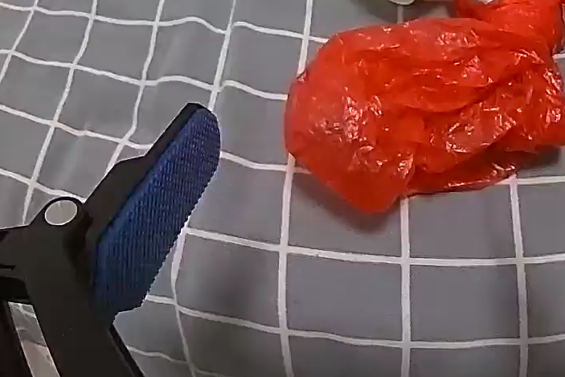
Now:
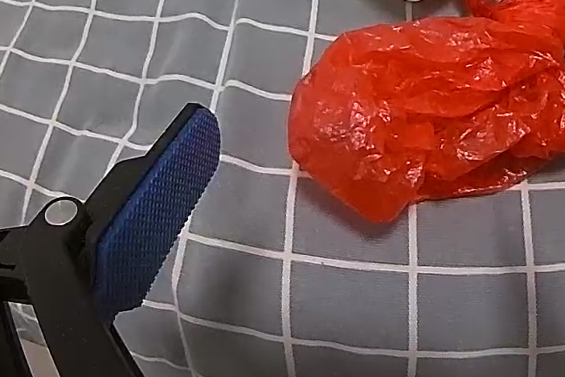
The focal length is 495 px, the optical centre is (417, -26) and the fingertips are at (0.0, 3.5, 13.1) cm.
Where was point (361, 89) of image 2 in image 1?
[353, 86]
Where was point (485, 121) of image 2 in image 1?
[473, 116]
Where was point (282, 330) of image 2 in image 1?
[279, 322]
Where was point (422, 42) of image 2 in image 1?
[411, 41]
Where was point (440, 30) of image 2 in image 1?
[428, 30]
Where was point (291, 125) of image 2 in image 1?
[287, 122]
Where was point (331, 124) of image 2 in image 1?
[325, 118]
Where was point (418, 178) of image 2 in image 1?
[409, 170]
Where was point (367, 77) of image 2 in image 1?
[359, 75]
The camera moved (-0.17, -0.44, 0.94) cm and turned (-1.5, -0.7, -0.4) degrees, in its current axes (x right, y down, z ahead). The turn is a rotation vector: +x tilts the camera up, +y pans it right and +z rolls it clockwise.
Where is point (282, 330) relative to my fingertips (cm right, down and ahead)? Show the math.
Same point in image 1: (279, 322)
Lens distortion: too large to triangulate
Depth by eye ~ 15.1 cm
Right of the camera ~ -5.3 cm
Down from the camera ~ 13.9 cm
Offset = (right, down, depth) - fingertips = (-5.3, 13.9, 15.1) - (0.0, 3.5, 13.1) = (-5.3, 10.4, 2.0) cm
Between the fingers? no
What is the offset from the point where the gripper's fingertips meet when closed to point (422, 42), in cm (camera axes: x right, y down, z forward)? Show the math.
Same point in image 1: (411, 41)
Lens distortion: small
Without the rotation = (411, 41) rotated by (1.5, 0.7, 0.4) degrees = (417, 28)
Parallax in y = 28 - 42 = -14 px
Pixels from centre = 28 - (-26) = 54 px
Depth = (focal length * move down - pixels from centre * move ahead) / parallax = (495 * (-0.44) - 54 * 0.94) / (-14) = (-217.8 - 50.76) / (-14) = -268.56 / (-14) = 19.2 cm
Right of the camera = (x - centre x) * depth / focal length = (422 - 417) * 19.2 / 495 = 0.2 cm
Down from the camera = (y - centre y) * depth / focal length = (42 - (-26)) * 19.2 / 495 = 2.6 cm
Offset = (right, down, depth) - fingertips = (0.2, 2.6, 19.2) - (0.0, 3.5, 13.1) = (0.2, -0.9, 6.1) cm
Between the fingers? no
